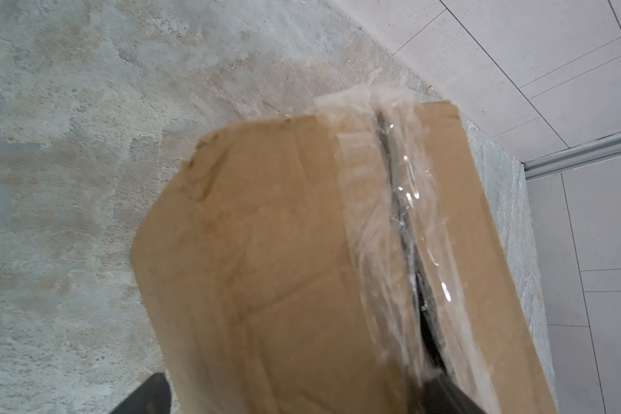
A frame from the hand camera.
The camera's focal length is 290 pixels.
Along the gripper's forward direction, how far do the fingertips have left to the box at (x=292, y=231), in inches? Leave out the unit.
0.2

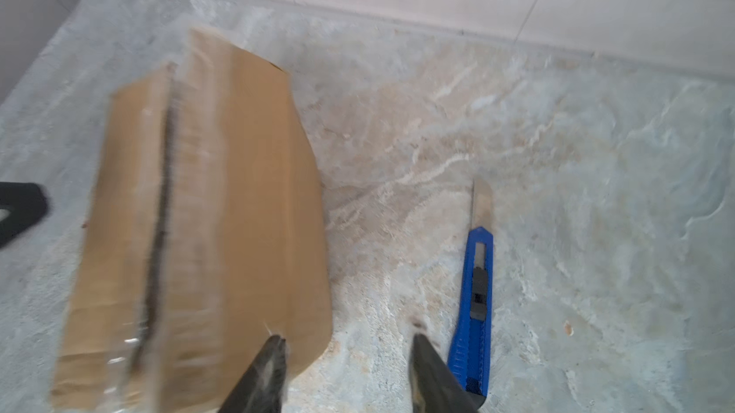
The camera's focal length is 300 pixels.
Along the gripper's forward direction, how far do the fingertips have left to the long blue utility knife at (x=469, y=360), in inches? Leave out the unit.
4.2

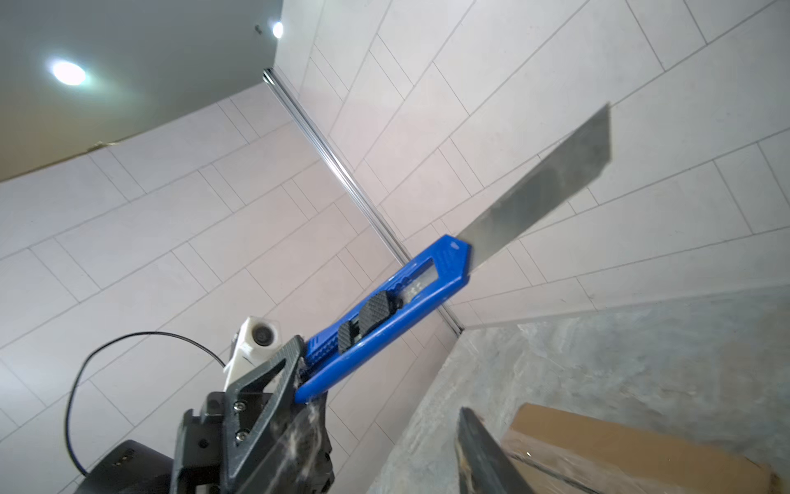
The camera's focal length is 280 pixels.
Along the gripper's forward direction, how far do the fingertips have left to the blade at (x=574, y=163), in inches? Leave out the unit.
0.8

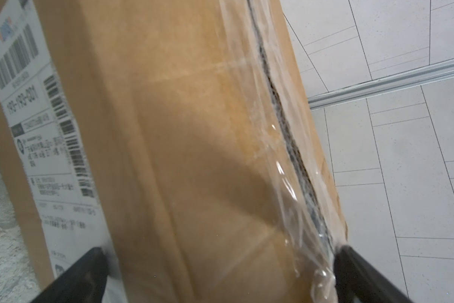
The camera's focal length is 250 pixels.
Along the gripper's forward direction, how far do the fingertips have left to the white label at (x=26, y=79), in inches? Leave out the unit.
1.5

